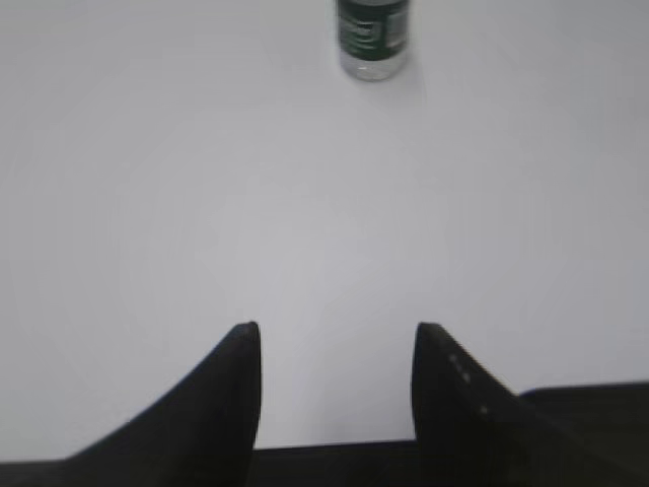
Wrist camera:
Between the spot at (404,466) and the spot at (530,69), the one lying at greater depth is the spot at (530,69).
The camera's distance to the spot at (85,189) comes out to 0.375m.
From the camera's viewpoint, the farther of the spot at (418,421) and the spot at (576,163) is the spot at (576,163).
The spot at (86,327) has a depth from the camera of 0.328m.
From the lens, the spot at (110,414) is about 0.305m away.
